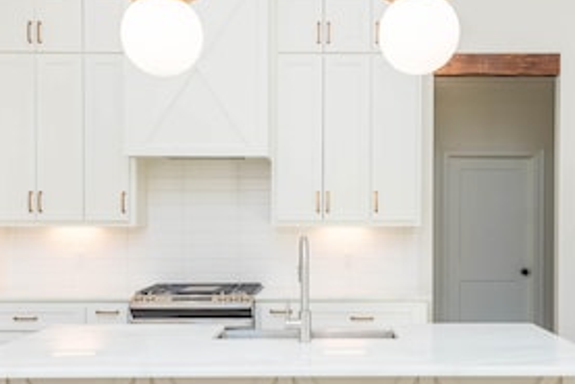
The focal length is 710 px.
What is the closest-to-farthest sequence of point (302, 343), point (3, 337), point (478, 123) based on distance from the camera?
point (302, 343), point (3, 337), point (478, 123)

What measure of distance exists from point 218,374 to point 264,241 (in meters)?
2.68

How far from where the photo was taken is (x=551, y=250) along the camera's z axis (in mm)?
6484

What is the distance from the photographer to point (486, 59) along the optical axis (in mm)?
4910

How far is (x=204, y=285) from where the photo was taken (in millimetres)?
4740

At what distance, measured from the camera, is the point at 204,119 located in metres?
4.40

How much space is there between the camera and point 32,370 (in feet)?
7.27

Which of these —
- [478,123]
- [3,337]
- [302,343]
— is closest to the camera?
[302,343]

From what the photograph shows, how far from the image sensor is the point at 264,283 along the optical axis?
4880 millimetres

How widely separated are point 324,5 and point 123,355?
284 cm

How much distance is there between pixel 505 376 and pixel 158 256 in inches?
119

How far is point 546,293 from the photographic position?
6498mm

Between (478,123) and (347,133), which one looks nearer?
(347,133)

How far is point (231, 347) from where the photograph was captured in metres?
2.54

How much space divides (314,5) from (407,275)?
74.3 inches

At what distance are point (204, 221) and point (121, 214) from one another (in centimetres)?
60

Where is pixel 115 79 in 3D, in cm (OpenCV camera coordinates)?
(-109, -71, 453)

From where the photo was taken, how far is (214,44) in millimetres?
4394

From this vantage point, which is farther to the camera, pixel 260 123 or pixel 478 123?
pixel 478 123

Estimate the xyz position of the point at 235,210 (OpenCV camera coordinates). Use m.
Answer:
(-0.35, 0.13, 4.89)

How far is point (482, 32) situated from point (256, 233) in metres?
2.09

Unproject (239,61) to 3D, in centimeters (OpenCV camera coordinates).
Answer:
(-29, -80, 439)
